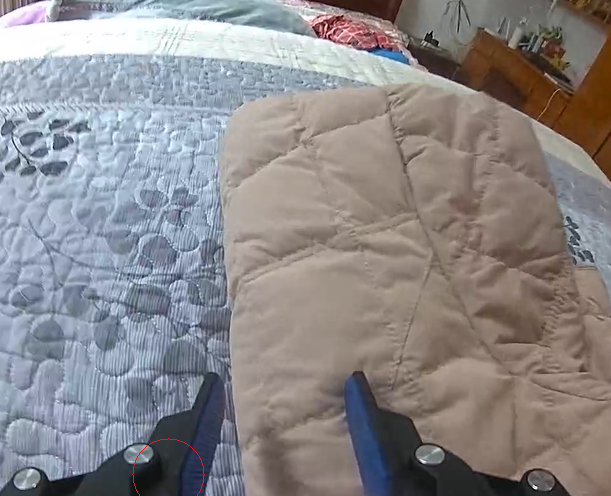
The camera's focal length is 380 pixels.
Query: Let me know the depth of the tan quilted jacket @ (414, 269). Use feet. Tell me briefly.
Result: About 0.5 feet.
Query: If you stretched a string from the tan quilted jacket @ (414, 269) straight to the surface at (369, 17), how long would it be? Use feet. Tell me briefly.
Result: Just about 8.6 feet.
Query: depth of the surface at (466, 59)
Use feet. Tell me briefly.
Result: It's about 8.6 feet away.
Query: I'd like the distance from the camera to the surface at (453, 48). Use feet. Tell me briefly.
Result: It's roughly 8.5 feet from the lens.
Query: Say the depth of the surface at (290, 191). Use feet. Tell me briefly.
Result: About 0.6 feet.
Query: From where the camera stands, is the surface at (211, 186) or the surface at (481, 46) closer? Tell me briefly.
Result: The surface at (211, 186) sits closer.
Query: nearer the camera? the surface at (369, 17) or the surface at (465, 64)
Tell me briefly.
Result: The closer one is the surface at (369, 17).
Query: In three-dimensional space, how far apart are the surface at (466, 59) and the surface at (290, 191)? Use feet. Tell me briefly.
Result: Approximately 10.3 feet.
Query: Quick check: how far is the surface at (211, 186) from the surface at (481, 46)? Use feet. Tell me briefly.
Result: Roughly 9.8 feet.
